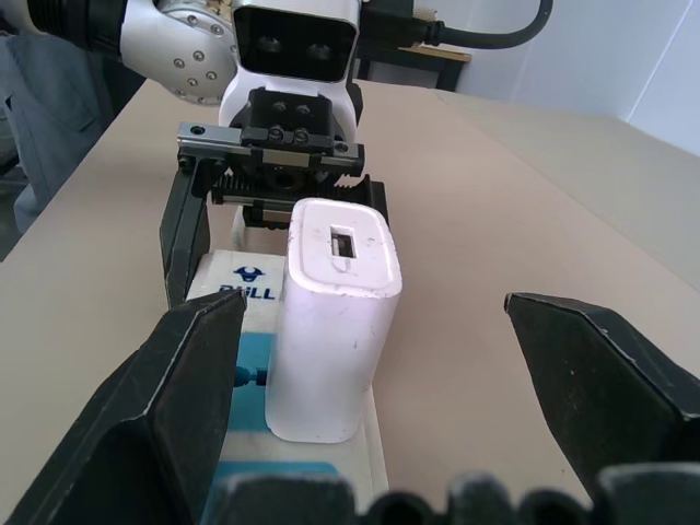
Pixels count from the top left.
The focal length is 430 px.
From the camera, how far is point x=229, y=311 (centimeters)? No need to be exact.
Approximately 9cm.
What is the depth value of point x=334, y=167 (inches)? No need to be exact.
7in.
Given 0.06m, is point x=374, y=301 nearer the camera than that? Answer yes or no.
no
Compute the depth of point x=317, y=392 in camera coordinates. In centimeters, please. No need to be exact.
Somewhere near 10cm.
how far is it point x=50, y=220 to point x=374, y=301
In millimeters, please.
Looks like 214mm.
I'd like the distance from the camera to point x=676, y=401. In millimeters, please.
Looks like 57mm.
